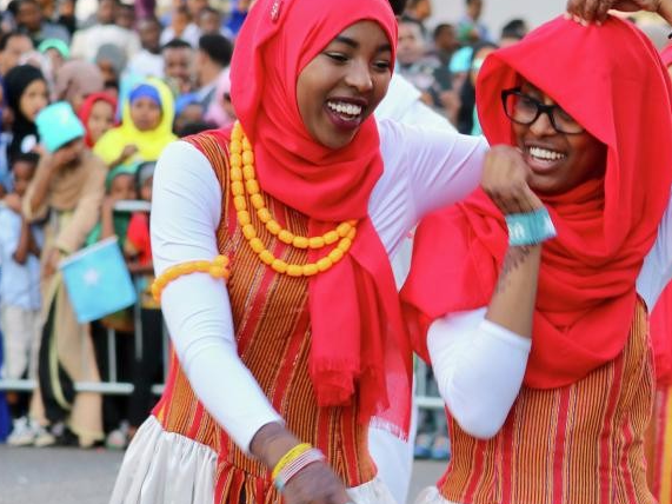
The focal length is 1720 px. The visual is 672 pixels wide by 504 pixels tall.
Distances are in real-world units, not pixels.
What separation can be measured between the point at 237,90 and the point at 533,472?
3.55 ft

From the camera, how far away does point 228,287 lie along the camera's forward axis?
147 inches

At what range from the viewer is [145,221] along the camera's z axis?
30.9 ft

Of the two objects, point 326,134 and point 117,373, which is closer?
point 326,134

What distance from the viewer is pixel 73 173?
957 centimetres

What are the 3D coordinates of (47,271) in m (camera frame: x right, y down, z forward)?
(-1.60, 0.11, 9.60)

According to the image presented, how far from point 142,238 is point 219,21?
5889 millimetres

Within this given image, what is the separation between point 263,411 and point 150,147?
681cm

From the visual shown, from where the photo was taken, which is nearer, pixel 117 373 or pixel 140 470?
pixel 140 470

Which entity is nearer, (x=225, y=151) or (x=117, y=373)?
(x=225, y=151)

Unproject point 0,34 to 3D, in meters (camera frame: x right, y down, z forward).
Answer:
(-2.67, -1.73, 13.72)

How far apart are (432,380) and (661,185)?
643cm

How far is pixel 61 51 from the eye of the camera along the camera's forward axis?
13411mm

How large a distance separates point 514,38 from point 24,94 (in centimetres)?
571

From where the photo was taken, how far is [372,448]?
13.3 ft

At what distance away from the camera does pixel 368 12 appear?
3675 millimetres

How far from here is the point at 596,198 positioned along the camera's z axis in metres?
3.55

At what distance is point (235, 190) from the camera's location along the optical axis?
375 centimetres

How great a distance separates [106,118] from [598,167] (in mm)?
7289

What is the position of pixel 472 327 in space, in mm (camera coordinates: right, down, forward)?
(278, 154, 3488)

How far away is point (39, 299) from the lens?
968cm
